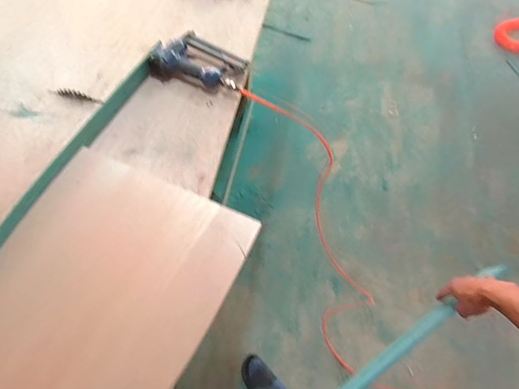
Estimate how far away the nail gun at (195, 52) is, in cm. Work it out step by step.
Edges: (154, 47), (237, 89)
Actual size ≈ 25.7 cm
Apparent size = √((237 - 154)² + (89 - 47)²) = 93 px
Focal length ≈ 340 px
Depth = focal length · actual size / apparent size = 340 · 25.7 / 93 = 94.0 cm
